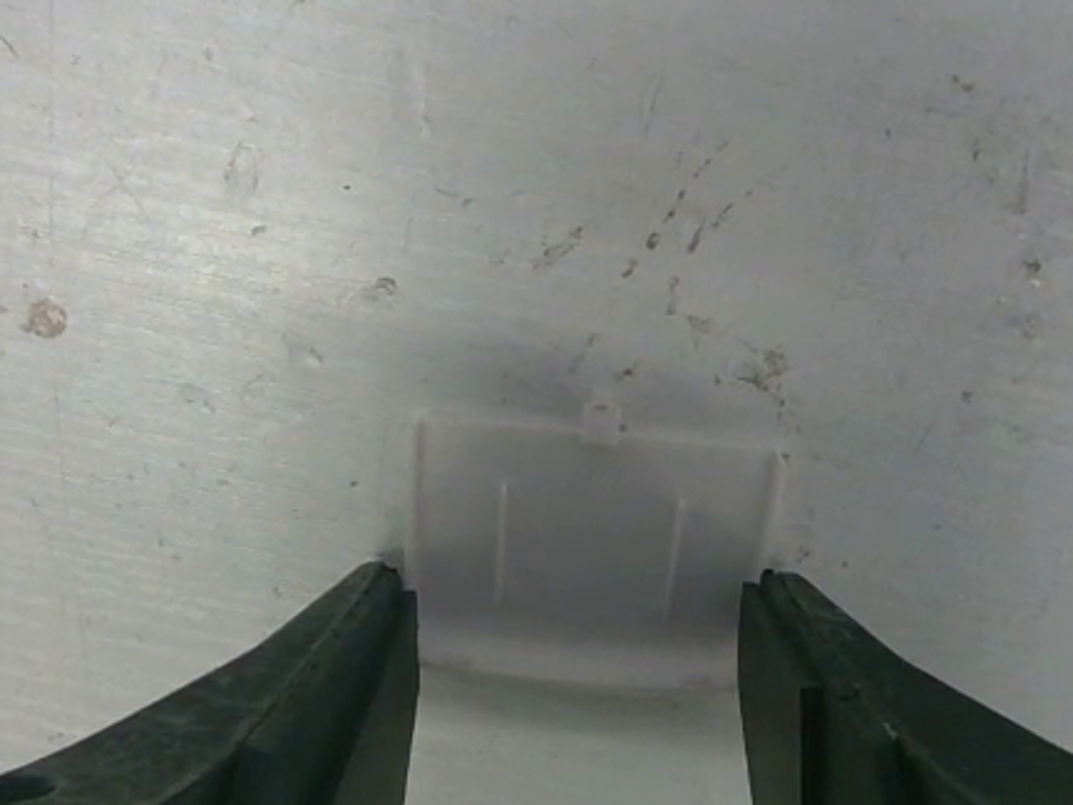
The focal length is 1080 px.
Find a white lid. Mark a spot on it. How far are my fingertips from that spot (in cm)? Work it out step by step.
Where the fingertips would meet: at (576, 585), depth ≈ 14.9 cm
White lid: at (587, 527), depth ≈ 14.6 cm
Ahead = object depth - fingertip depth = 14.6 - 14.9 = -0.3 cm
Right of the fingertips ≈ 0.2 cm
Down from the fingertips ≈ -0.8 cm
Distance = √(ahead² + right² + down²) = √((-0.3)² + 0.2² + (-0.8)²) = 0.9 cm
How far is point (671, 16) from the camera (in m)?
0.119
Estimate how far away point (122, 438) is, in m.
0.141
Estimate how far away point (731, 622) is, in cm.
15.3
